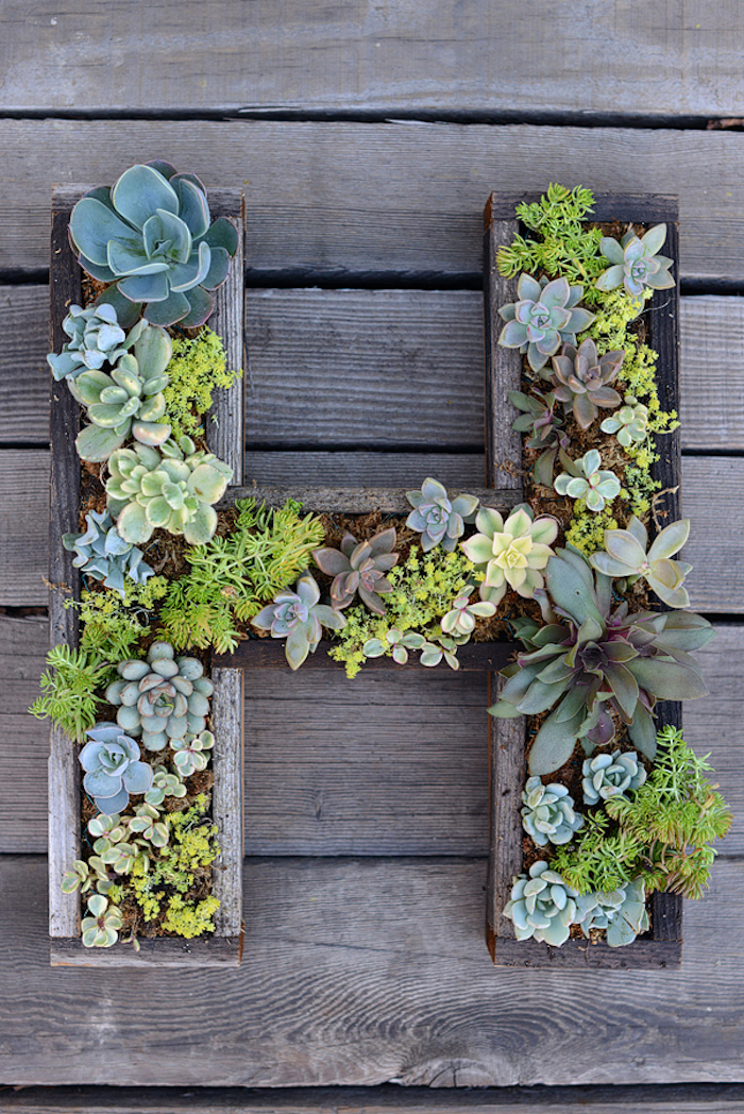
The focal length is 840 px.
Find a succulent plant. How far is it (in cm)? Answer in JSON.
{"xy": [596, 664], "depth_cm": 48.3}
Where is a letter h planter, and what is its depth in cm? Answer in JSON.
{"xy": [66, 631], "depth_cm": 50.5}
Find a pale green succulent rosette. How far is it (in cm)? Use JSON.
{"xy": [648, 562], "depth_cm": 50.1}
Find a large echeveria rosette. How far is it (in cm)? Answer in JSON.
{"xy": [154, 242], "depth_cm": 47.9}
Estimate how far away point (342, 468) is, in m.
0.59
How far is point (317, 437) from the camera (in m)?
0.60
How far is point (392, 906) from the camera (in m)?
0.60
